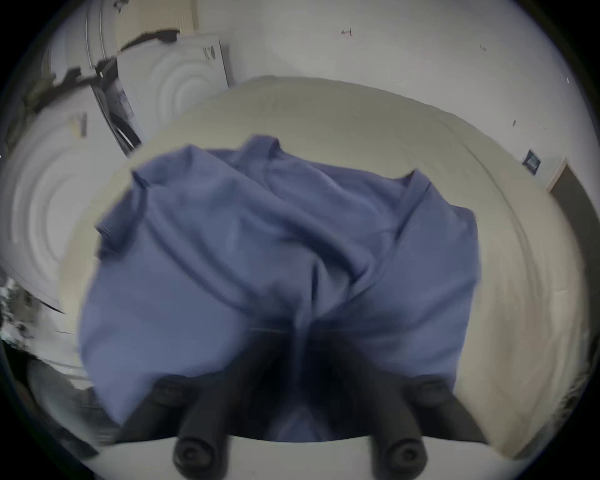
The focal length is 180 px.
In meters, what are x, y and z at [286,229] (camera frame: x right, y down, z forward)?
(-0.012, -0.010, 0.152)

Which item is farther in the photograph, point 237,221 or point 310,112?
point 310,112

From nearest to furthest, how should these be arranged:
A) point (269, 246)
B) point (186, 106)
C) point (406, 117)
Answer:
point (269, 246) < point (406, 117) < point (186, 106)

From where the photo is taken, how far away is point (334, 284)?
0.132 meters

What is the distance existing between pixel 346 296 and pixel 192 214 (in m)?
0.162

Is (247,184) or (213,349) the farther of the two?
(247,184)

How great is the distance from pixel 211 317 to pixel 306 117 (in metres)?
0.393

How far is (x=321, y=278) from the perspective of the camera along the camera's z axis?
13.1 cm

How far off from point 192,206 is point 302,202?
114 mm

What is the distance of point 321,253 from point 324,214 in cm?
3.9

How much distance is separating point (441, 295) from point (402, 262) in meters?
0.056

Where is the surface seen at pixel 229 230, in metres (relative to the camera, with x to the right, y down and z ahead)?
(-0.065, -0.009, 0.154)

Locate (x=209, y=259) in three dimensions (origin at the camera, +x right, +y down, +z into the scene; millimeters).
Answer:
(-78, 16, 140)

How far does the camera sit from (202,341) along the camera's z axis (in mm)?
110

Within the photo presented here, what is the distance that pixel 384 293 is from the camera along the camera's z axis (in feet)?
0.432

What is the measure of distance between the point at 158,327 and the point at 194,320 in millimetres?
38

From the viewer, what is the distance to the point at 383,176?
0.181 metres

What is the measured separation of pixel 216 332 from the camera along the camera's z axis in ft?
0.378

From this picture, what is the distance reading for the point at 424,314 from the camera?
0.412ft

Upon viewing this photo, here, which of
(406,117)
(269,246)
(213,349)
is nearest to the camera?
(213,349)

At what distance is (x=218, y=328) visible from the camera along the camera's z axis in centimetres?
11.7

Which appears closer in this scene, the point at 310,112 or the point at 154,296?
the point at 154,296

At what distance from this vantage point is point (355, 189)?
0.170m
